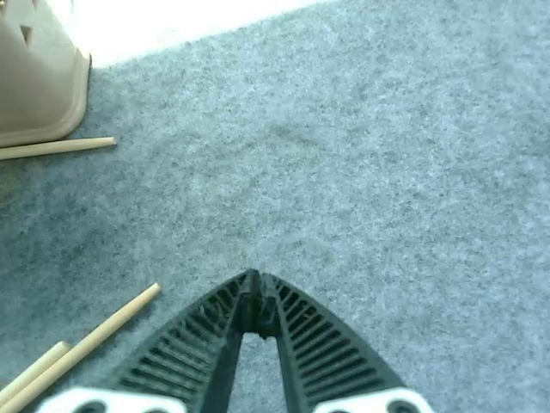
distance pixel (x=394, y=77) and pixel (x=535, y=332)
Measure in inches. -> About 5.5 in.
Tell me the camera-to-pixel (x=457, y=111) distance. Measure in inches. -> About 7.9 in.
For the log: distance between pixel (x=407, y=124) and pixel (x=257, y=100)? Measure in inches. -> About 3.1 in.
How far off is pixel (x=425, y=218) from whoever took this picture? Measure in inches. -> About 6.9 in.
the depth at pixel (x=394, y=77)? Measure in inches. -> About 8.3 in.
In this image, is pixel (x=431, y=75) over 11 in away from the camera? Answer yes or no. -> No.
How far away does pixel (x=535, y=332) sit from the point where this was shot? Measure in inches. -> About 6.1 in.
